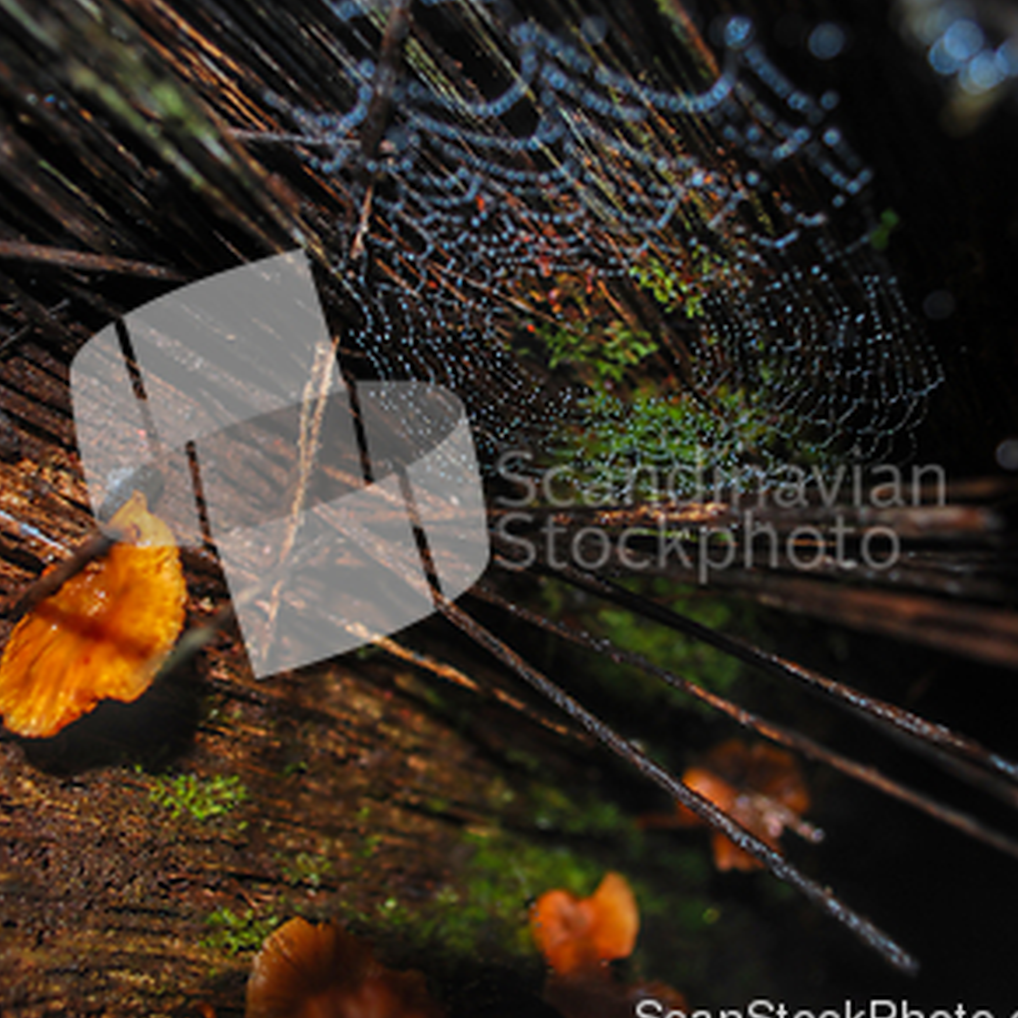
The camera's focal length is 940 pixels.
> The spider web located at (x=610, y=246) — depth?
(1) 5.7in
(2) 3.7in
2
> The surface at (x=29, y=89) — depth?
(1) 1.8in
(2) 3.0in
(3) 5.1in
2
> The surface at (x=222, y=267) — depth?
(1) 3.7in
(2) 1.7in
1
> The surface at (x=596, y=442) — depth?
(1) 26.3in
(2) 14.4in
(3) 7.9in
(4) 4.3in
4
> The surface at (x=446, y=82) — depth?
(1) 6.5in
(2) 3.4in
2
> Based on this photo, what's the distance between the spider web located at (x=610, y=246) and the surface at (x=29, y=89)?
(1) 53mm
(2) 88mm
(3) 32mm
1
